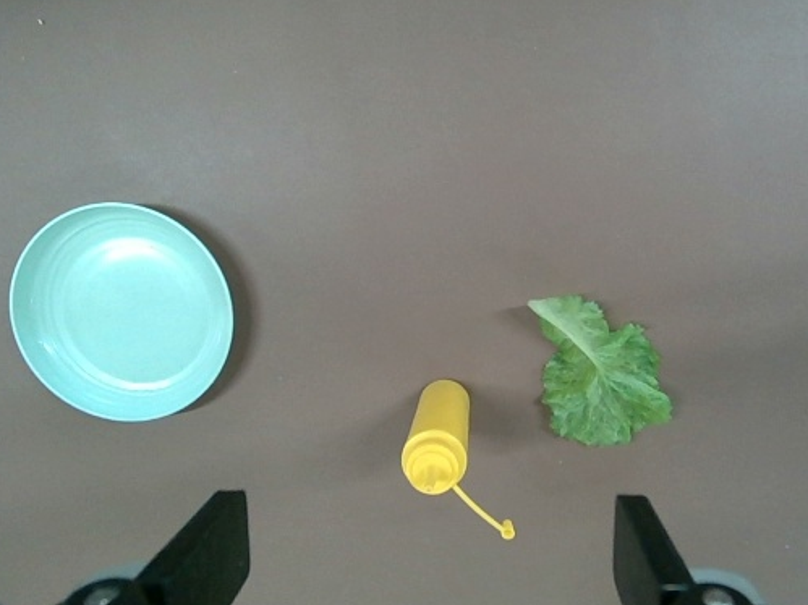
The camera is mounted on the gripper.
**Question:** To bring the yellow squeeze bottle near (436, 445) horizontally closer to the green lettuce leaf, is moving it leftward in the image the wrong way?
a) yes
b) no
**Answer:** a) yes

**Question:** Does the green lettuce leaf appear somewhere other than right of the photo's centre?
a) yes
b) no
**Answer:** b) no

